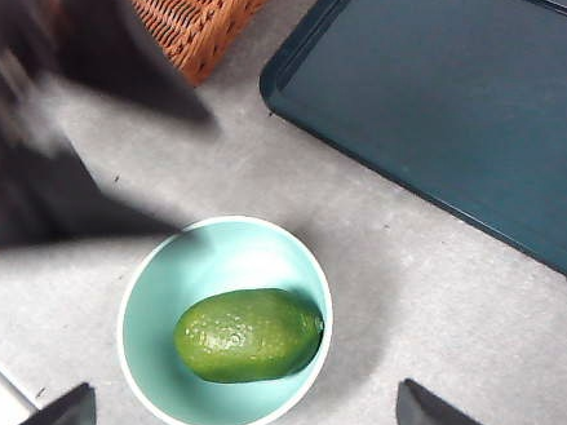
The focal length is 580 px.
- lateral correction for the wicker basket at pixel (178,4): Left
- in-plane offset from the gripper axis to the dark tray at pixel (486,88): Right by 0.154 m, up by 0.039 m
- left or right from the fingertips to the teal bowl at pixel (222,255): Left
- forward TCP travel left to the teal bowl: 0.235 m
- fingertips to the wicker basket along approach axis: 0.391 m
- gripper approach distance the dark tray: 0.284 m
